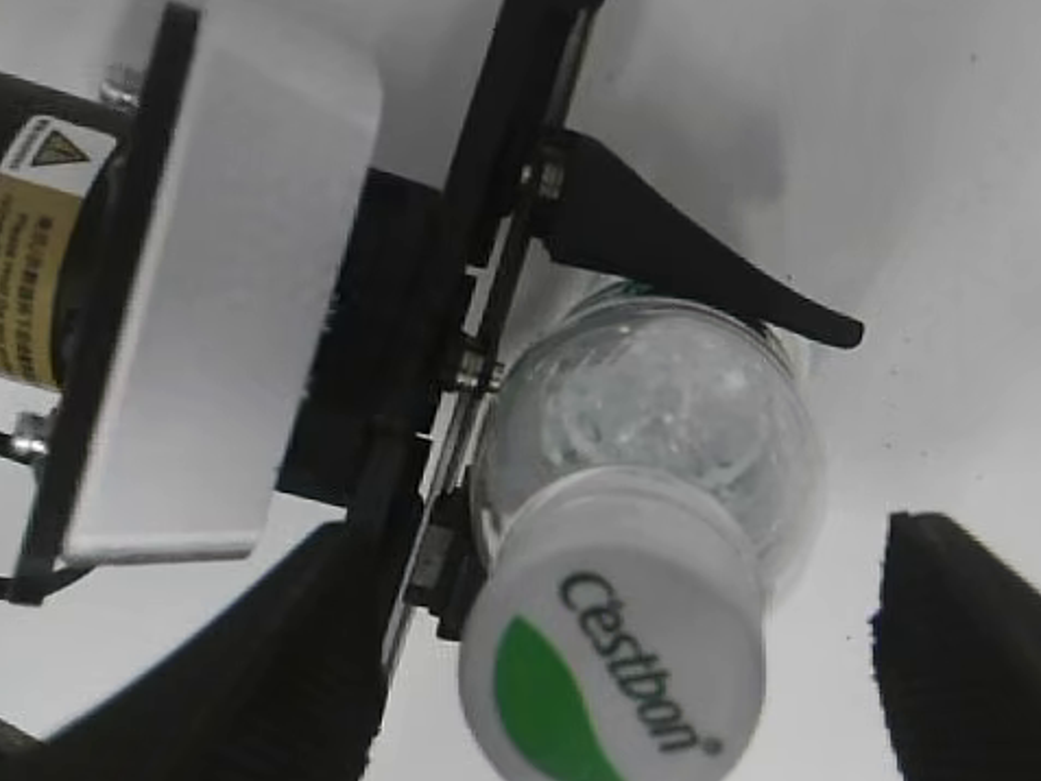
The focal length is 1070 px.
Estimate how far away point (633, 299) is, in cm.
20.0
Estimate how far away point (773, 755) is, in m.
0.300
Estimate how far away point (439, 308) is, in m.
0.196
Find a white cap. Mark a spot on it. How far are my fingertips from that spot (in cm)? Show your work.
Where the fingertips would meet: pixel (632, 599), depth ≈ 12.1 cm
White cap: pixel (609, 681), depth ≈ 10.9 cm
Forward = object depth − fingertip depth = 10.9 − 12.1 = -1.2 cm
Right of the fingertips ≈ -0.2 cm
Down from the fingertips ≈ 0.6 cm
Straight-line distance = √(forward² + right² + down²) = √((-1.2)² + (-0.2)² + 0.6²) = 1.4 cm
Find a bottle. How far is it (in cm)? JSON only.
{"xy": [620, 594], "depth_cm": 10.8}
